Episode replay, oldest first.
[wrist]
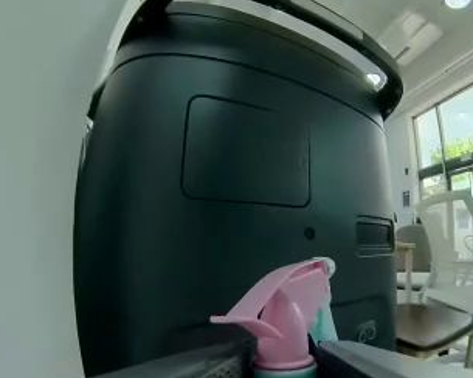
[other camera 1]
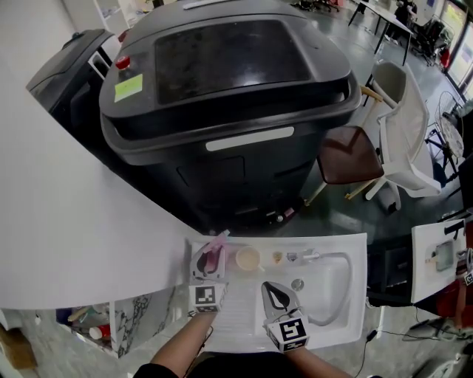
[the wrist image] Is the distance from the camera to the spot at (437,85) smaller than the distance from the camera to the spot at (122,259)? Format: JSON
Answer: {"value": false}
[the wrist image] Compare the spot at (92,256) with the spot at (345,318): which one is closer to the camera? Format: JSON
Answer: {"value": "spot at (92,256)"}
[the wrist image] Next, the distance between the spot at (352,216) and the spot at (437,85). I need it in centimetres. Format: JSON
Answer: {"value_cm": 679.8}
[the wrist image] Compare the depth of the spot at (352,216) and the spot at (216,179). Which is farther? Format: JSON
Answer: {"value": "spot at (352,216)"}
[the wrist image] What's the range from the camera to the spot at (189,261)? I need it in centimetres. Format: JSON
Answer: {"value_cm": 23.4}
